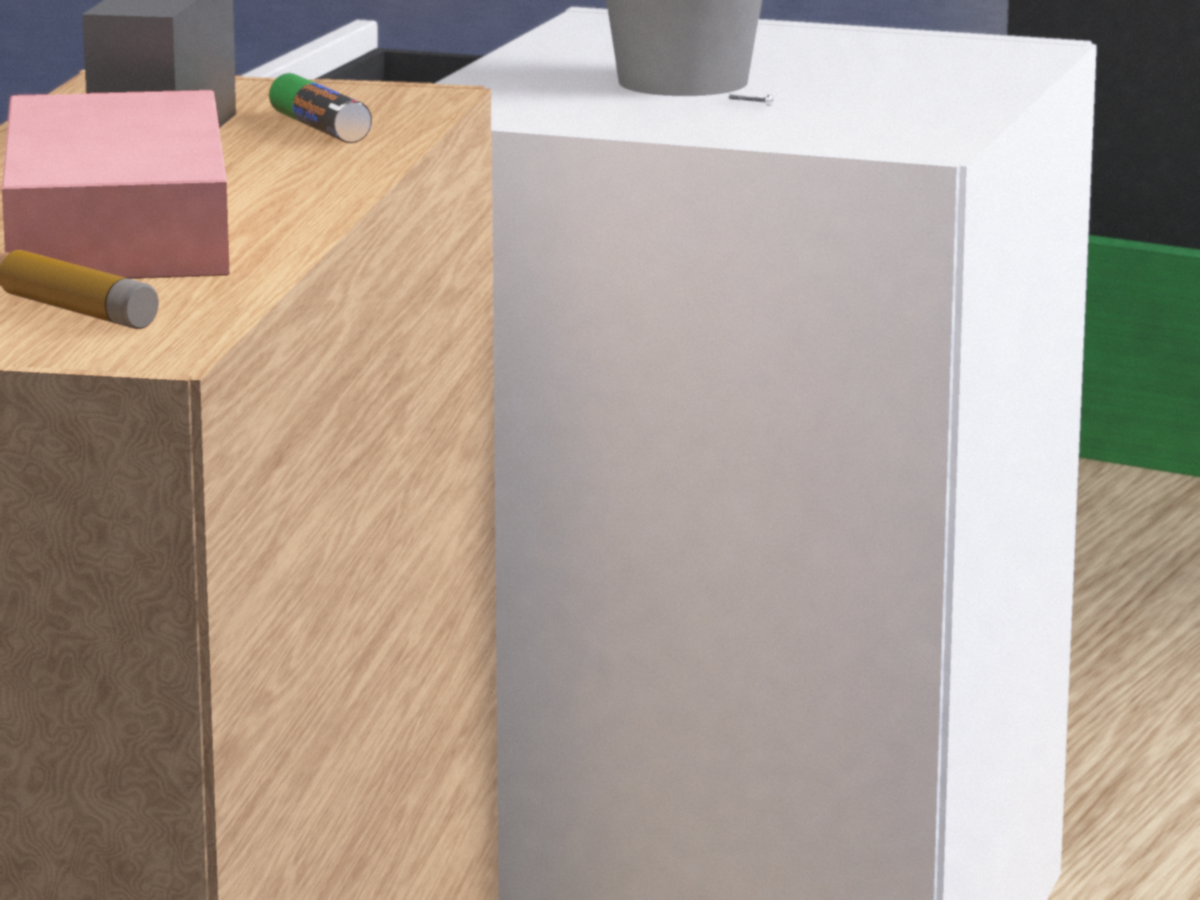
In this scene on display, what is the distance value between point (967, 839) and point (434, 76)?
523mm

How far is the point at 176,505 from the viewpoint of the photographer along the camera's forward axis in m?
1.218

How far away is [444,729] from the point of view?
1615 millimetres

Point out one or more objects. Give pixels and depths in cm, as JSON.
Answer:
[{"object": "battery", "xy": [320, 107], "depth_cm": 153.7}, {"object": "bolt", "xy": [760, 99], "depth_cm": 174.9}]

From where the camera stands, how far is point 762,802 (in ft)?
5.756

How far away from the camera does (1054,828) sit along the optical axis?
200.1cm

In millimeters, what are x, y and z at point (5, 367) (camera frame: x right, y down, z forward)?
(-199, -28, 1218)

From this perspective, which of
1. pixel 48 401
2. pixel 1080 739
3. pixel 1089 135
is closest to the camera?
pixel 48 401

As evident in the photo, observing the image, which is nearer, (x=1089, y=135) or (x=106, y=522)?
(x=106, y=522)

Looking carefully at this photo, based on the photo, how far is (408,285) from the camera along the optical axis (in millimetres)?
1497

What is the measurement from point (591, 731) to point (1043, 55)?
1.375ft

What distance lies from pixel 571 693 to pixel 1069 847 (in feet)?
1.381

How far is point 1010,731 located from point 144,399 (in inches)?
29.86

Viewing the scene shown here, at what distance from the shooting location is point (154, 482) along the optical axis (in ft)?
3.994

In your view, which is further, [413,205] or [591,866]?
[591,866]

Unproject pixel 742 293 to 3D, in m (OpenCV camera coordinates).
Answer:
(0.066, -0.072, 1.681)

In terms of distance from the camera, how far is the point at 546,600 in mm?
1761

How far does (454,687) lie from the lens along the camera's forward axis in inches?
64.19
